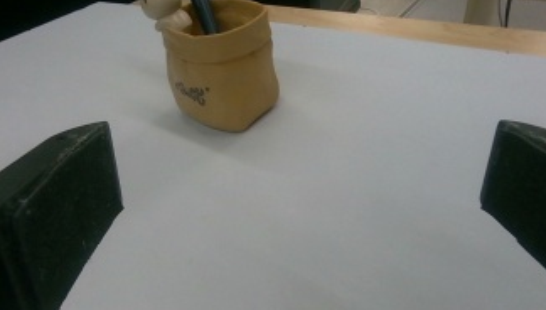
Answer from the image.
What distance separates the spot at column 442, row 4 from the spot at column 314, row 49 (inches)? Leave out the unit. 86.5
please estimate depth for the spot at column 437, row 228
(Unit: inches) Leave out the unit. 7.4
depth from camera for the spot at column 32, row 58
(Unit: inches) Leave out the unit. 17.5
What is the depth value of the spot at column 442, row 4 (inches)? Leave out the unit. 84.9
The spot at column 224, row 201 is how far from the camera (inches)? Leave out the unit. 8.7
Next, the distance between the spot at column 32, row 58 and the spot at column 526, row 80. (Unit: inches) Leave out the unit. 20.5
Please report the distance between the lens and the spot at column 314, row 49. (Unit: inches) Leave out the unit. 14.2
